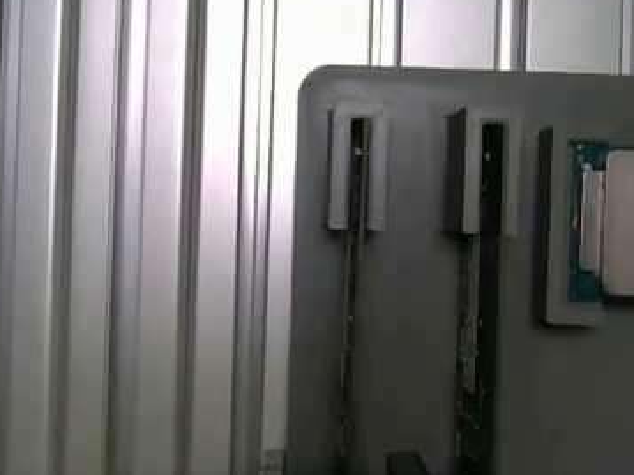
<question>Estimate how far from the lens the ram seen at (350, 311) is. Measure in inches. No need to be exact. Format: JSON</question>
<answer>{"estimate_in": 8}</answer>
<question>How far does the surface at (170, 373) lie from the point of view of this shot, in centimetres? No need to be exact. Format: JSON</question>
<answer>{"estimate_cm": 22}</answer>
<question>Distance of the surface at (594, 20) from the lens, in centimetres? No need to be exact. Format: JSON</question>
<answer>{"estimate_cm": 22}</answer>
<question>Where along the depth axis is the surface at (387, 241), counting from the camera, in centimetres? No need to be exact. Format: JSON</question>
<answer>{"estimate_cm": 21}</answer>
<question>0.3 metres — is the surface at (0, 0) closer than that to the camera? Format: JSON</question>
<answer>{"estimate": true}</answer>
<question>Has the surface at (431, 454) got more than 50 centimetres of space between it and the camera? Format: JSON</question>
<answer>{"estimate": false}</answer>
